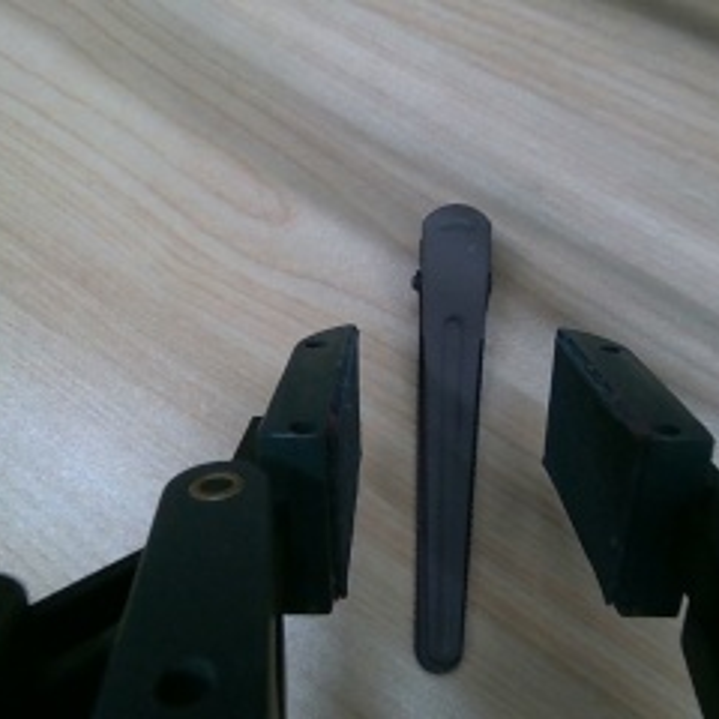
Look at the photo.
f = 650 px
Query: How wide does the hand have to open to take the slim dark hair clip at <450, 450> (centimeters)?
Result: My estimate is 1.0 centimeters.
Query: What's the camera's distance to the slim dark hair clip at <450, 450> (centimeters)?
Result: Roughly 11.2 centimeters from the viewpoint.
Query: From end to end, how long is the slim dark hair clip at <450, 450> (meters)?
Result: around 0.079 meters
